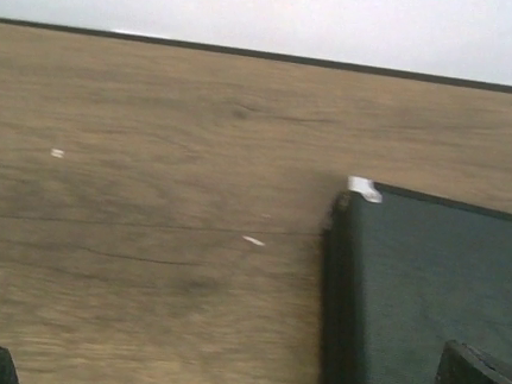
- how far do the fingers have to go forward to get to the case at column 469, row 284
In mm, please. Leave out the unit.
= 198
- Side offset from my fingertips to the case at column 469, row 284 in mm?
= 171 right
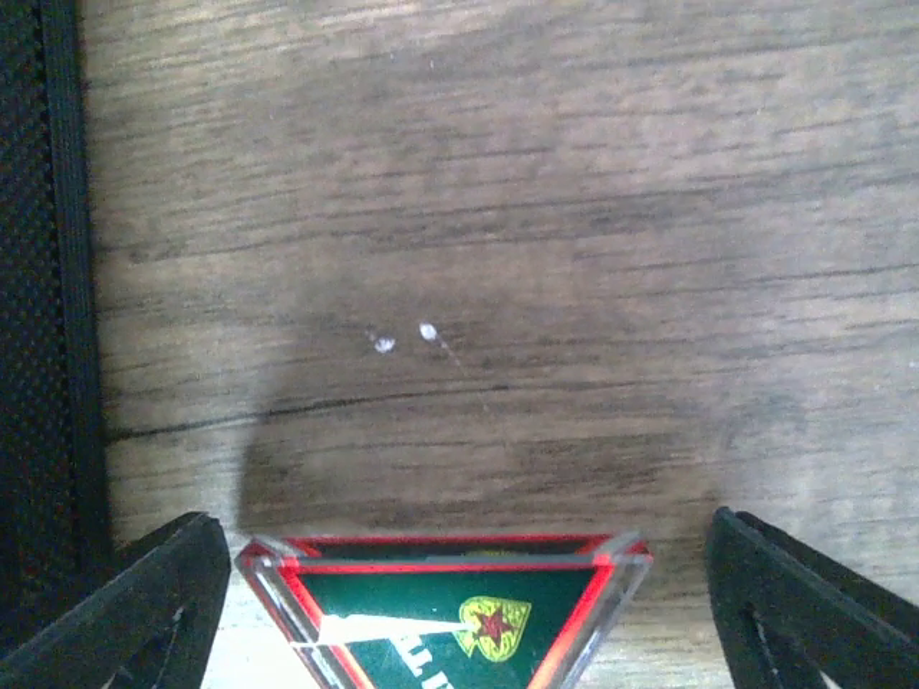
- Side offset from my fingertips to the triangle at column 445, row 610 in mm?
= 3 left
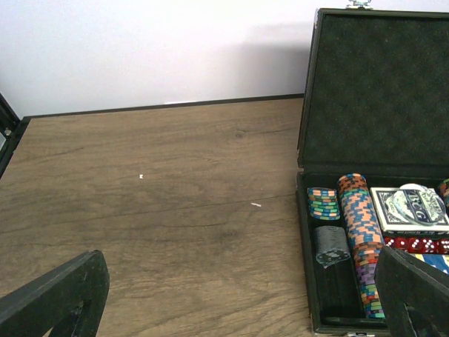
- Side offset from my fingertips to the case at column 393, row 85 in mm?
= 192 right
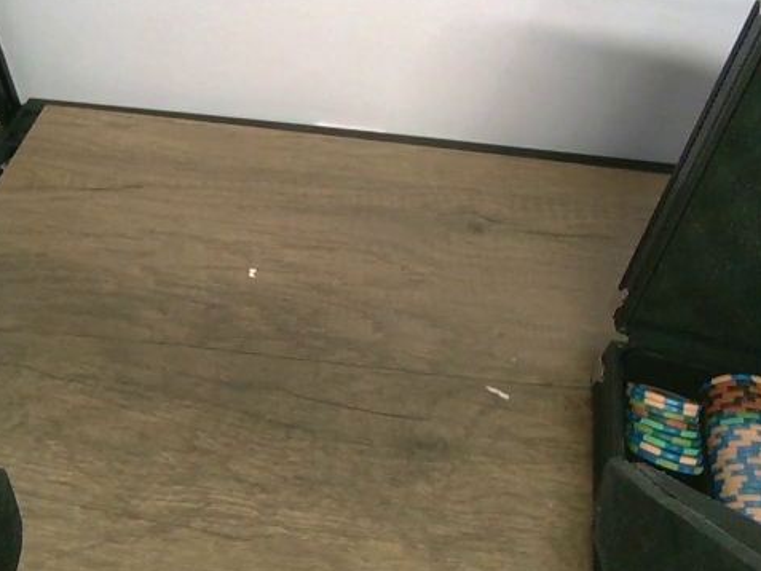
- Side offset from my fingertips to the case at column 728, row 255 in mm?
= 239 right
